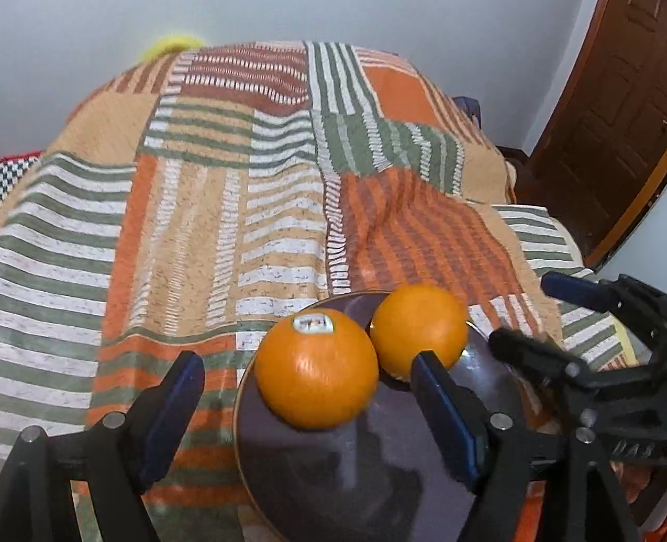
- Measure the straight-line distance from the spot at (420, 349) to the spot at (133, 37). Measure in millimeters.
- Roughly 1235 mm in a straight line.
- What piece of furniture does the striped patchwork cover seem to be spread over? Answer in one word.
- Bed
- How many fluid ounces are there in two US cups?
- 16 fluid ounces
- What distance separates the spot at (291, 233) from the camera? Measure in millimeters.
- Depth: 247 mm.
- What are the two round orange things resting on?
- A dark round plate
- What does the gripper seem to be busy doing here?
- Handling the oranges on a plate
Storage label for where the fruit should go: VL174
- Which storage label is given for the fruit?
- VL174
- Range to the label at pixel (314, 323)? Measure in millimeters.
- Around 162 mm.
